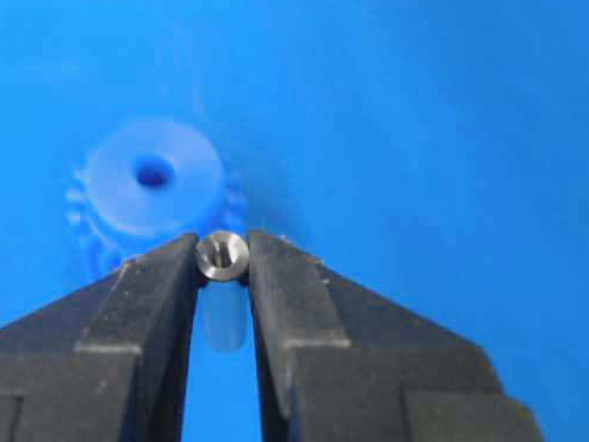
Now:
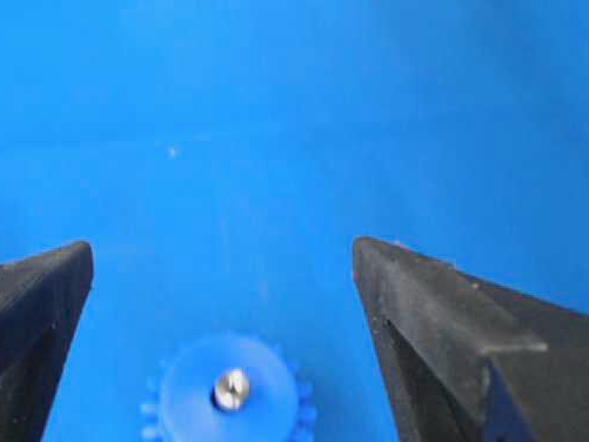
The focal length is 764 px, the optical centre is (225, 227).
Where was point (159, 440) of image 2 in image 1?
[85, 224]
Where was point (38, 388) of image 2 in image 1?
on the gripper
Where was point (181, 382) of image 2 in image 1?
[106, 163]
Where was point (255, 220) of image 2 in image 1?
[188, 49]
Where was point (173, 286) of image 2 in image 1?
[104, 107]
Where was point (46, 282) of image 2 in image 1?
on the gripper
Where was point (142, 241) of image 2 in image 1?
[73, 68]
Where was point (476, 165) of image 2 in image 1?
[408, 1]
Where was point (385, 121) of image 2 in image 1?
out of view
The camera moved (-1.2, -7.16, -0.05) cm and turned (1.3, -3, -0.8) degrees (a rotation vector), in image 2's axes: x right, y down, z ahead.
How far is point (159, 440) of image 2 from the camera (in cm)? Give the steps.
Same point in image 1: (85, 224)
Lens distortion: small
With the camera's turn undone = (85, 224) rotated by (-1.3, 3, 0.8) degrees = (126, 240)
Shift in y = 240 - 440 = -200 px
Pixels from centre = 240 - 227 = 13 px
Depth = (focal length * move down - pixels from centre * move ahead) / shift = (764 * (-7.16) - 13 * (-0.05)) / (-200) = (-5470.24 - (-0.65)) / (-200) = -5469.59 / (-200) = 27.3 cm
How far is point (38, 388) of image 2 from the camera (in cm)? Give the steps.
Same point in image 1: it moves with the camera, so can't triangulate
Depth by eye ~ 13.0 cm
